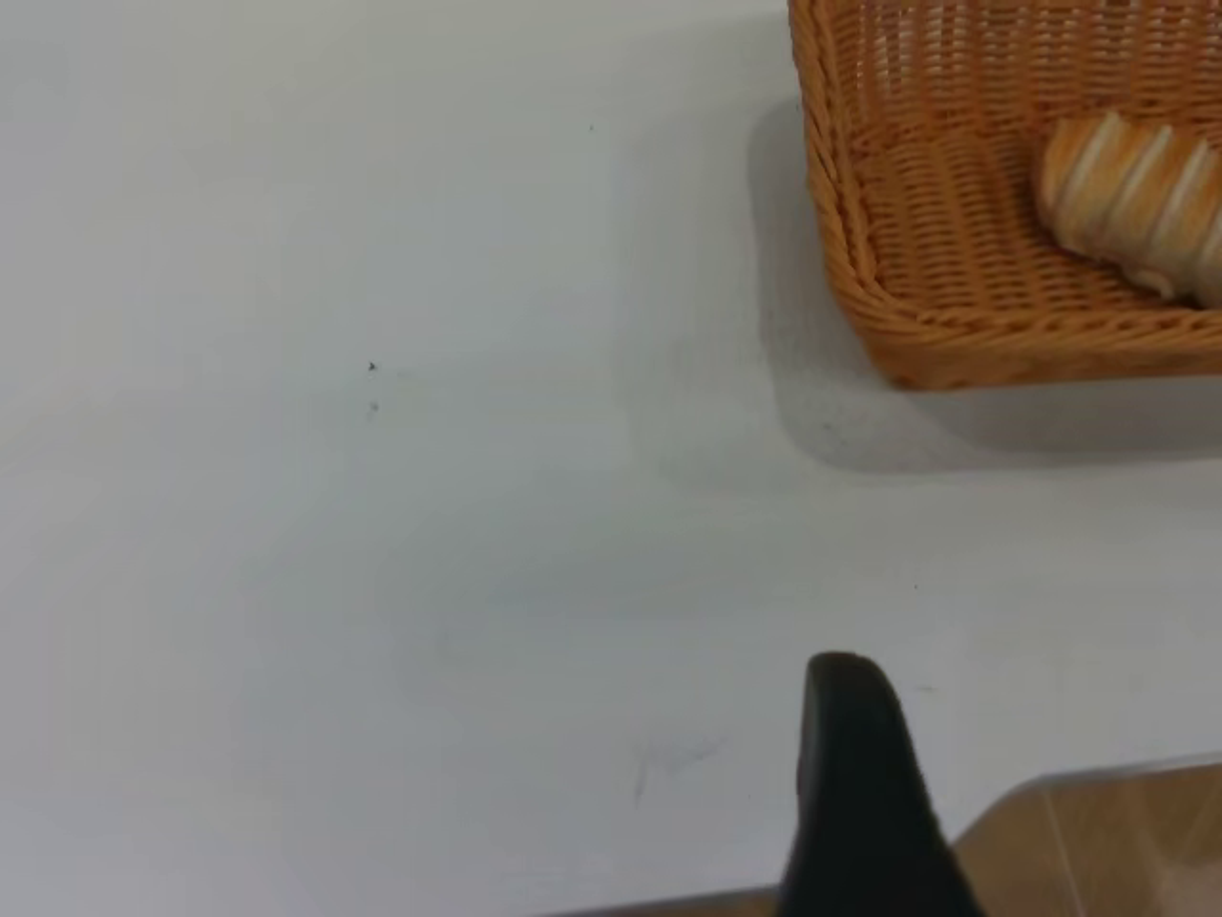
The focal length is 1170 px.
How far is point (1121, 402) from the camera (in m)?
0.50
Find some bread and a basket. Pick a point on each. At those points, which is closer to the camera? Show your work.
Bread: at (1137, 193), depth ≈ 47.1 cm
Basket: at (953, 325), depth ≈ 40.4 cm
Compare the depths: 40.4 < 47.1
Closer: basket
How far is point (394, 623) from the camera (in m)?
0.46
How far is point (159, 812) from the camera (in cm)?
43.1
